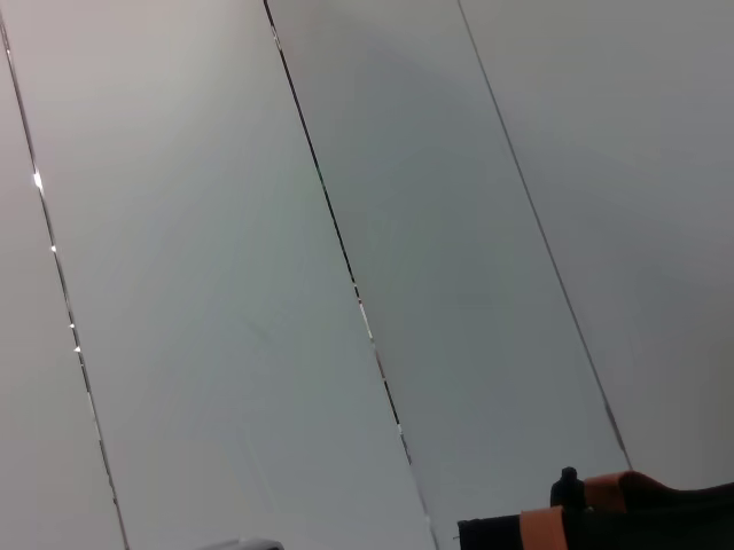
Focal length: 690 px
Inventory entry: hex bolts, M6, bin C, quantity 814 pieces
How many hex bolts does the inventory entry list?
The entry lists 814 pieces.
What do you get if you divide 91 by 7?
Dividing 91 by 7 gives 13.
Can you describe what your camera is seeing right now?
A pale, smooth panelled surface fills nearly the whole view, with thin seams running down it at a slant. At the bottom right there is a black and orange object, only partly in view, and a small bit of something pale pokes in at the bottom edge.
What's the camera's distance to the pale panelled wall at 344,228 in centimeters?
It's 101.5 cm away.
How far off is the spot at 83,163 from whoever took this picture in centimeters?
It's roughly 91.0 cm from the lens.
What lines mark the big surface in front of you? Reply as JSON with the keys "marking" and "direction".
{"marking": "thin seams between panels", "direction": "slanting down to the right"}
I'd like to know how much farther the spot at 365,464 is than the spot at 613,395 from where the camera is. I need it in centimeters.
27.6 cm farther.
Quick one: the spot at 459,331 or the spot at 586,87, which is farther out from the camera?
The spot at 459,331, by depth.
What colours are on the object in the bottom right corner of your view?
Black and orange.
